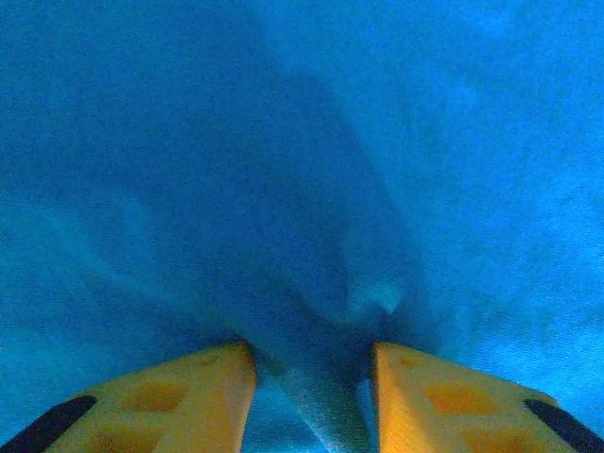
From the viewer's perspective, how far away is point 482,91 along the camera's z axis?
0.273ft

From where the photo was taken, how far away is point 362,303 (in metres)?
0.089

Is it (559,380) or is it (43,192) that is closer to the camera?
(43,192)

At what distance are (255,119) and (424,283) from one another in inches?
2.18

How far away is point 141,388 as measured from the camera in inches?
2.70

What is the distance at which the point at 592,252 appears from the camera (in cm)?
9.3

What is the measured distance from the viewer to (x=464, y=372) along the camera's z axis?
0.072 metres

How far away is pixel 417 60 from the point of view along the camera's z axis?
81 millimetres

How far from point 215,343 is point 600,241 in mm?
100

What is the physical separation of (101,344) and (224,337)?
28 mm

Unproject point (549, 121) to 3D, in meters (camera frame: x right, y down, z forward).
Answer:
(0.058, -0.025, 0.086)

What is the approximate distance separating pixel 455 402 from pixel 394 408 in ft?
0.040

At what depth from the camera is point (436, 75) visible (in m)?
0.082

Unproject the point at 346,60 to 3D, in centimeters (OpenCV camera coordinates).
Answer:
(1.0, -3.6, 8.0)

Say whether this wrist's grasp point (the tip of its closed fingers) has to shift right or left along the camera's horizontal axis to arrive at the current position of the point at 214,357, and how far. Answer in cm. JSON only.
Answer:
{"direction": "left", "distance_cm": 2.0}

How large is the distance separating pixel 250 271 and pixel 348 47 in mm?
54

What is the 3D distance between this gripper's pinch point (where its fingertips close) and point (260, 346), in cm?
1.3

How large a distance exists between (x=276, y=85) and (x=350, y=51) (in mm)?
18

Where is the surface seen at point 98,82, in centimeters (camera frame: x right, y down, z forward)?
(-4.1, -2.9, 7.4)

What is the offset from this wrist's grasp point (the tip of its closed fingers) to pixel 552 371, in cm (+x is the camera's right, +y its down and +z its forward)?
(6.7, 0.5, 0.5)

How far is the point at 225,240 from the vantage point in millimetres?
83

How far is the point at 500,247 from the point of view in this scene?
3.55 inches
